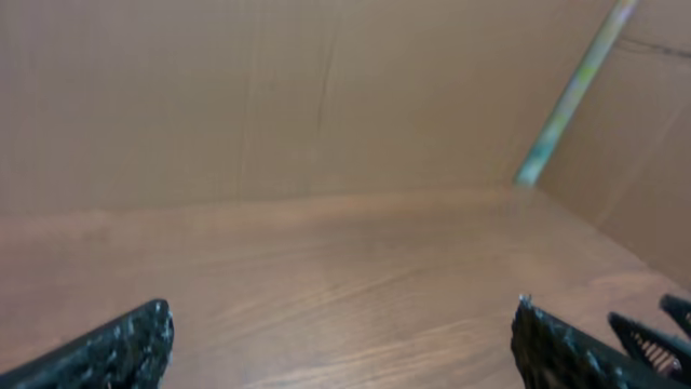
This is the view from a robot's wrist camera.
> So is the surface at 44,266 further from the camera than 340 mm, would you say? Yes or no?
yes
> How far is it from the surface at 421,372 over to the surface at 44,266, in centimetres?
54.4 cm
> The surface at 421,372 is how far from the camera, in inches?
18.6 in
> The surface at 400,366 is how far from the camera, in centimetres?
47.3 cm
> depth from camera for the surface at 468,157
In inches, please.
36.5 in
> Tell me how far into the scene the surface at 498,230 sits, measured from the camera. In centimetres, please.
81.8 cm
